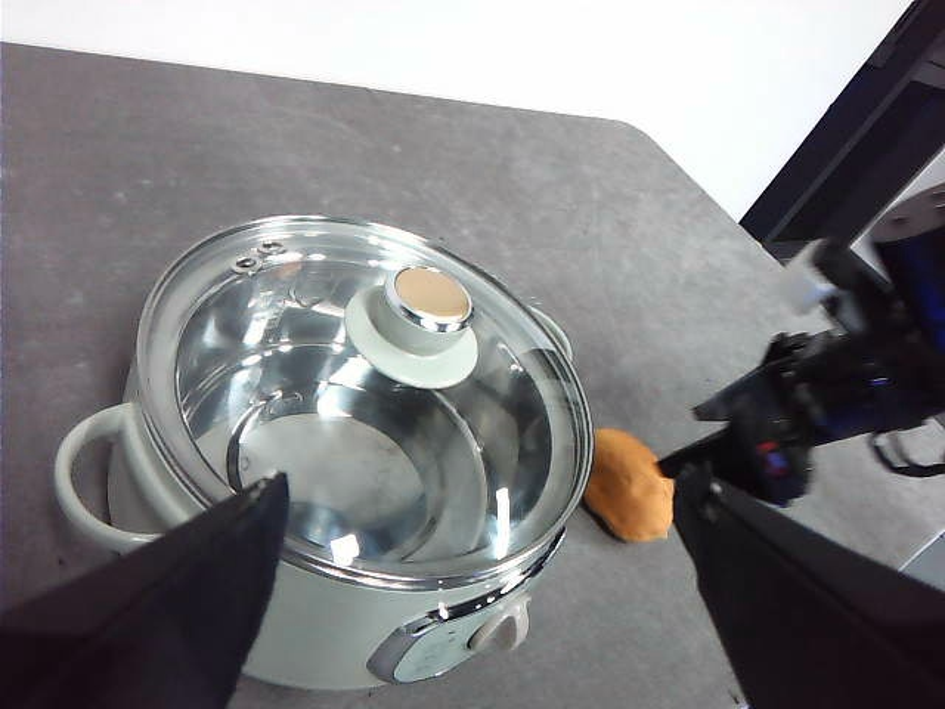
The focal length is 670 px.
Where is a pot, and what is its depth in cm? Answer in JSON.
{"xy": [332, 628], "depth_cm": 29.6}
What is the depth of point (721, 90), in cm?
121.1
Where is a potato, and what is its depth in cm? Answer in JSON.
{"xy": [634, 485], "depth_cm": 48.9}
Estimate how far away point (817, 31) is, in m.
1.212
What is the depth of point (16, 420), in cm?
40.1
